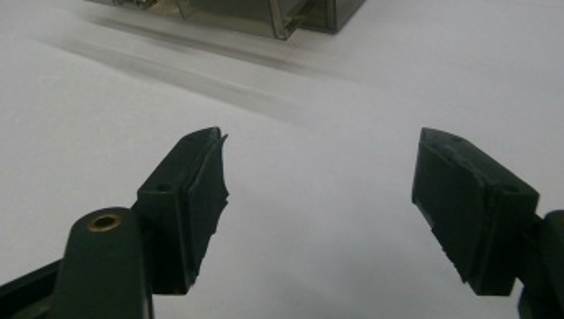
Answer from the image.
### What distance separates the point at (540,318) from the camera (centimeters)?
6.3cm

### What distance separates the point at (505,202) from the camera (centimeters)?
6.8cm

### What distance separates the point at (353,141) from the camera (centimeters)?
18.8cm

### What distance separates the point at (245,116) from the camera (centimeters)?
21.3cm

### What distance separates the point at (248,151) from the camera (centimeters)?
19.4cm

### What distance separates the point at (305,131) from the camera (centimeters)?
19.8cm

